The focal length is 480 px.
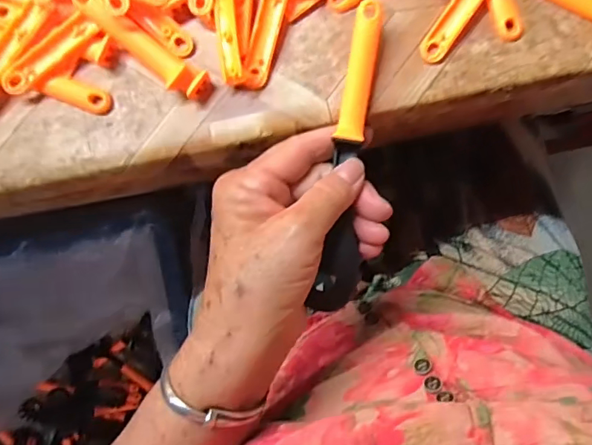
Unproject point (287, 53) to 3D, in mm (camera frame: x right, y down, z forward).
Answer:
(-4, -99, 276)

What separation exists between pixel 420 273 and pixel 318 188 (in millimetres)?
214

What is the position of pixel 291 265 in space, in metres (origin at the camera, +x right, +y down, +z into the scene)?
(-0.001, 0.019, 0.225)

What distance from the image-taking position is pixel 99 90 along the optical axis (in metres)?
0.285

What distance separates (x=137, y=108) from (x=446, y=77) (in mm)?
179

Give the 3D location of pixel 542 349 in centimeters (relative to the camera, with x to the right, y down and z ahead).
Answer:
(16.3, 8.3, 30.0)

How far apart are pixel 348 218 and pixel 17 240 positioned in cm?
47.2

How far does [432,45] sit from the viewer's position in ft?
0.858

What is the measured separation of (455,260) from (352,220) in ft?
0.590

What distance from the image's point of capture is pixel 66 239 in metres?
0.570

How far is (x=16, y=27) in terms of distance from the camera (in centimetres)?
28.4

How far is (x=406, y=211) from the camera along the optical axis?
0.478 meters

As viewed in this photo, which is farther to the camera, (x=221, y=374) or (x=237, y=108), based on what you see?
(x=237, y=108)

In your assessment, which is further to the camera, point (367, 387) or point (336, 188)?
point (367, 387)

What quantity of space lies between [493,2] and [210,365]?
0.248m

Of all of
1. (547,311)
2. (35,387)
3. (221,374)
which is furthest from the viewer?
(35,387)

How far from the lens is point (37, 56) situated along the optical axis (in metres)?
0.284

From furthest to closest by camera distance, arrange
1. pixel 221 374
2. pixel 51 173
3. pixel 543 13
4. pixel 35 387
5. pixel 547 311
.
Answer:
pixel 35 387 > pixel 547 311 > pixel 51 173 > pixel 543 13 > pixel 221 374

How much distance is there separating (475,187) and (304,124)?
0.208 metres

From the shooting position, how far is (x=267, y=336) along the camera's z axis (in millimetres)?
230

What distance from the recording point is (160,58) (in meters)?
0.279

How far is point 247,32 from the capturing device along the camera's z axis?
27.1cm

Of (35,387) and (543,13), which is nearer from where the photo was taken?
(543,13)
